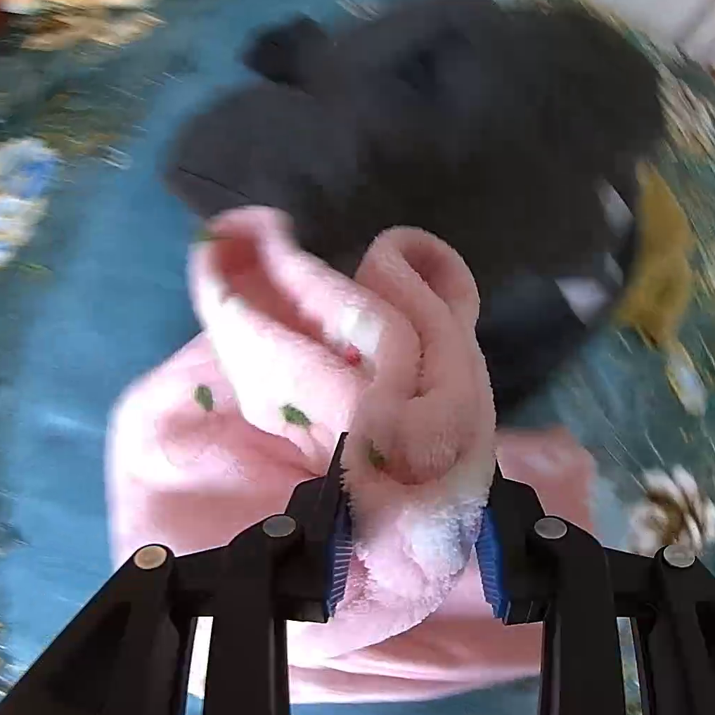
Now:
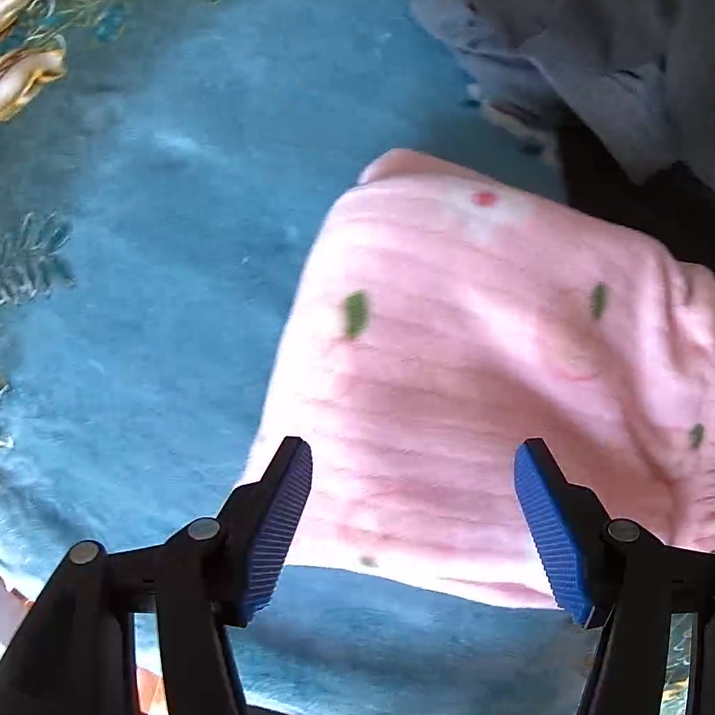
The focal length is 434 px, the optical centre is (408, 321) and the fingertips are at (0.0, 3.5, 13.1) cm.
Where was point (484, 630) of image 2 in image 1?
out of view
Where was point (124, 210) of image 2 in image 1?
[42, 482]
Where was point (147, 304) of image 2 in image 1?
[83, 551]
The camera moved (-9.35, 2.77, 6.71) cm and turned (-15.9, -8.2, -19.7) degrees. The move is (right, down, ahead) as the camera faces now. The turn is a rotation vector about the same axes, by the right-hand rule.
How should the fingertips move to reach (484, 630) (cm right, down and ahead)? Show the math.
Same point in image 1: out of view, so can't triangulate
Depth by eye ≈ 25.7 cm
Right of the camera ≈ 5.6 cm
Down from the camera ≈ 22.8 cm
From the fingertips = (right, down, depth) − fingertips = (5.6, 22.8, 25.7) − (0.0, 3.5, 13.1) = (5.6, 19.3, 12.6) cm
Would closing now pinch that exact spot? no
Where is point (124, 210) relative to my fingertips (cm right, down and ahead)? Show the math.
Same point in image 1: (42, 482)
Lens distortion: too large to triangulate
Depth by eye ≈ 23.9 cm
Right of the camera ≈ -19.1 cm
Down from the camera ≈ -7.5 cm
From the fingertips = (right, down, depth) − fingertips = (-19.1, -7.5, 23.9) − (0.0, 3.5, 13.1) = (-19.1, -11.0, 10.8) cm
Would closing now pinch that exact spot? no
